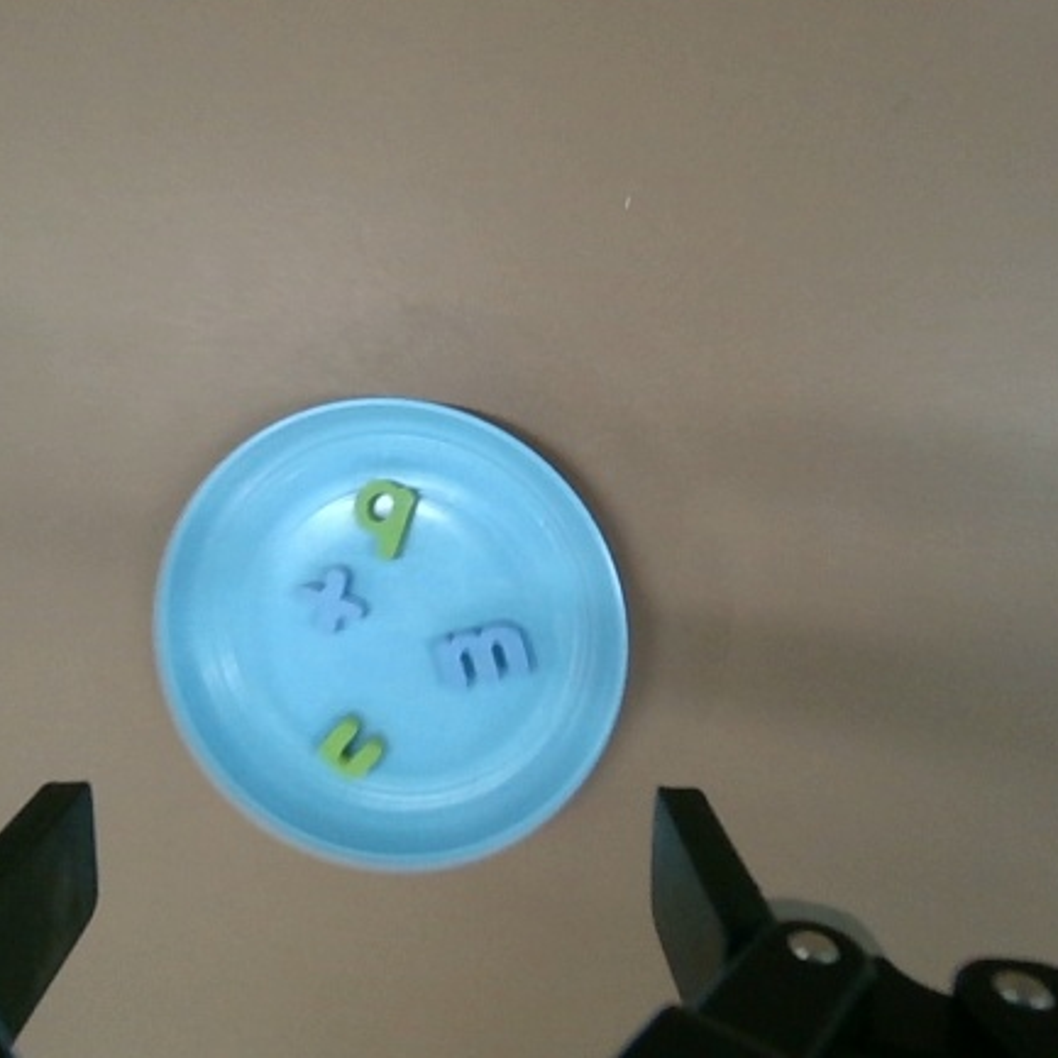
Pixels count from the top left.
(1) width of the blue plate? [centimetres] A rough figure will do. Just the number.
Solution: 20
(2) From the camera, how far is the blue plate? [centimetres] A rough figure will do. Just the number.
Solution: 41
